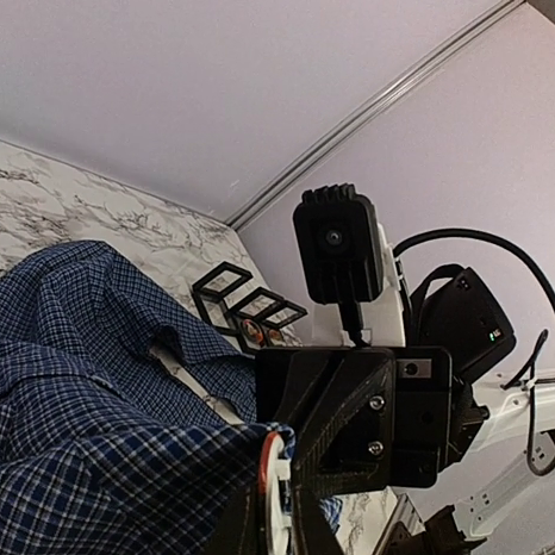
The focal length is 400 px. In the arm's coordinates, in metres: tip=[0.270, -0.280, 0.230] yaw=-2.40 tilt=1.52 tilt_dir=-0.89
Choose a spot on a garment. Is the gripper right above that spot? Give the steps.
Garment: pixel (142, 461)
Going straight down, the gripper lands at: (160, 547)
Offset right in the image: about -0.023 m
Offset up in the image: about 0.015 m
Image right, in the arm's axes = (cos(yaw), sin(yaw)) = (cos(-2.40), sin(-2.40)) = (-0.737, -0.675)
Image up, in the arm's axes = (-sin(yaw), cos(yaw)) = (0.675, -0.737)
Move = offset right * image right + offset up * image up = -0.023 * (-0.737, -0.675) + 0.015 * (0.675, -0.737) = (0.027, 0.004) m
Target = tip + move = (0.270, -0.280) + (0.027, 0.004) = (0.297, -0.276) m
Distance to move = sqrt(0.027^2 + 0.004^2) = 0.027 m
Lined up (within 0.02 m)? 0.027 >= 0.02, so no
